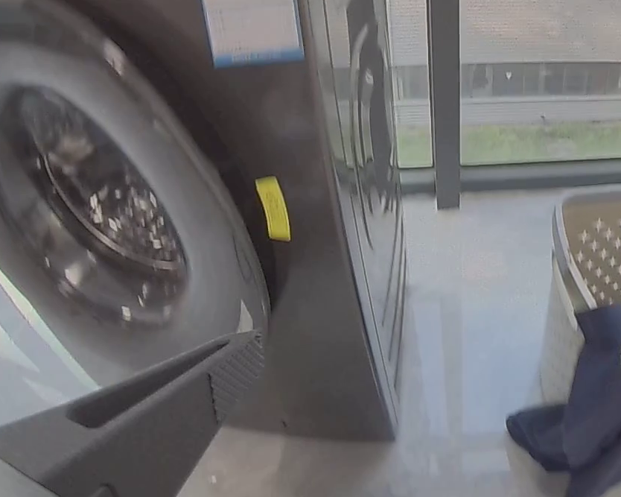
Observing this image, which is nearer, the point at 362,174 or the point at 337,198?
the point at 337,198

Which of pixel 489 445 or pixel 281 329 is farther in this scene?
pixel 489 445

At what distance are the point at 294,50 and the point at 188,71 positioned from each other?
0.08 m

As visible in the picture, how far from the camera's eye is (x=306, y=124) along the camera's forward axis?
10.38 inches

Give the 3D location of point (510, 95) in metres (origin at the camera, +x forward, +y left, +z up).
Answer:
(0.908, -0.540, 0.409)

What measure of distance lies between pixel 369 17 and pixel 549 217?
799 millimetres

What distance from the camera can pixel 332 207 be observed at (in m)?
0.31

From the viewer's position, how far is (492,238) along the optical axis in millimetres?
903

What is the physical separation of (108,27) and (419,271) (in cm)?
77.9

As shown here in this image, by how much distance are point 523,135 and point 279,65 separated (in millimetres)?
993

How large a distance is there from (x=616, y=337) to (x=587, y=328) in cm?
3.9

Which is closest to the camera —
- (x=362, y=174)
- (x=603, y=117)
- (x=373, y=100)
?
(x=362, y=174)

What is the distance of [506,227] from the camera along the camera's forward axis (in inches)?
36.18

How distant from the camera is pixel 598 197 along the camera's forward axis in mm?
431

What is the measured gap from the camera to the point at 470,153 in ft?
3.47

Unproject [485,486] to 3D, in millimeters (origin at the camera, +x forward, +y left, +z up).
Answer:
(523, -231, -374)

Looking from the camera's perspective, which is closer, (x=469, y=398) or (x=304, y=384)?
(x=304, y=384)

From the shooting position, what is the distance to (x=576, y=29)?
2.393 feet

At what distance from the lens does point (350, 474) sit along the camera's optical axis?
1.976 feet

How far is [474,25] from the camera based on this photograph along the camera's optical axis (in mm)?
810

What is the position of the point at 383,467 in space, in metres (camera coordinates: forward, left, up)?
(0.596, -0.094, -0.350)

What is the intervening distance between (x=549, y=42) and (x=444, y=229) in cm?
58.5

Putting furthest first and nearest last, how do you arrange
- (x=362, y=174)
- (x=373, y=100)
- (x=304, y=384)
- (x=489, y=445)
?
(x=489, y=445)
(x=304, y=384)
(x=373, y=100)
(x=362, y=174)
